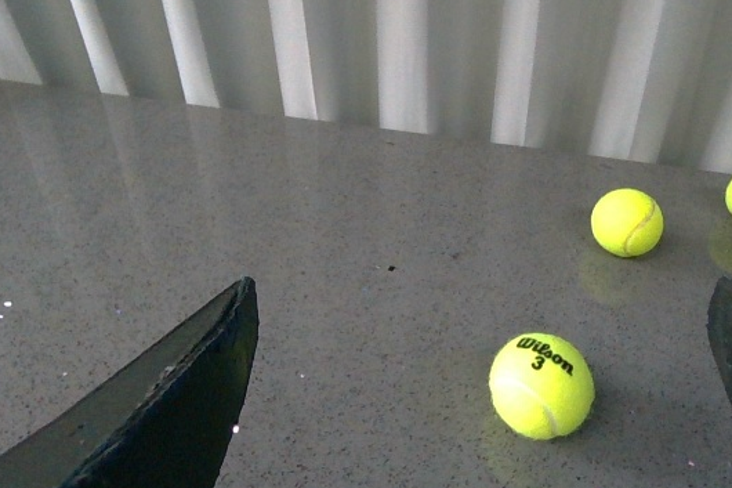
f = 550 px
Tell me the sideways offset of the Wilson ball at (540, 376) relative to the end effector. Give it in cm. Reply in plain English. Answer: About 6.4 cm to the right, I think.
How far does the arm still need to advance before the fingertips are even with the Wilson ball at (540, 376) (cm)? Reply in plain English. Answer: 16.7 cm forward.
